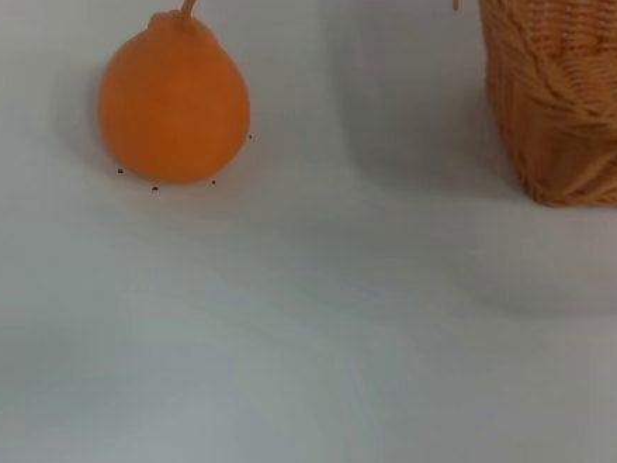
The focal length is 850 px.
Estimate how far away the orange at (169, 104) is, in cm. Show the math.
True span: about 8.2 cm
Endpoints: (131, 40), (213, 176)
Span in the image = sqrt((213 - 131)^2 + (176 - 40)^2) = 159 px
Depth = focal length * true span / span in the image = 850 * 8.2 / 159 = 43.8 cm
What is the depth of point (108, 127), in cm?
46.6
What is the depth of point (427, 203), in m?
0.49
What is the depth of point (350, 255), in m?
0.46
